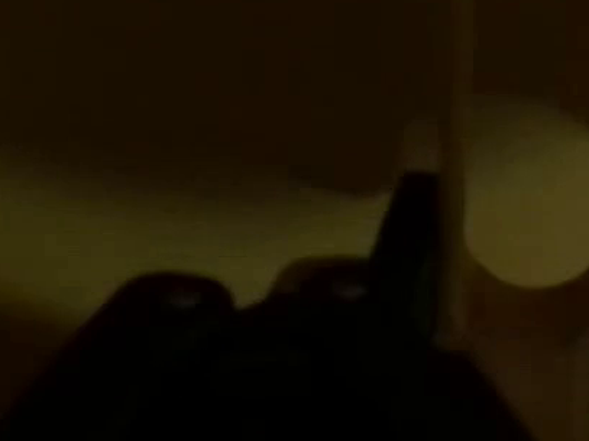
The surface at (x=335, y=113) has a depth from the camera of 22 cm.
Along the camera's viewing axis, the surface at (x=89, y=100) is 25 cm out.
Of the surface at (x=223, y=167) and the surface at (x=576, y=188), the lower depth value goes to the surface at (x=576, y=188).
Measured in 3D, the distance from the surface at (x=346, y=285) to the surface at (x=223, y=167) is 12 cm.
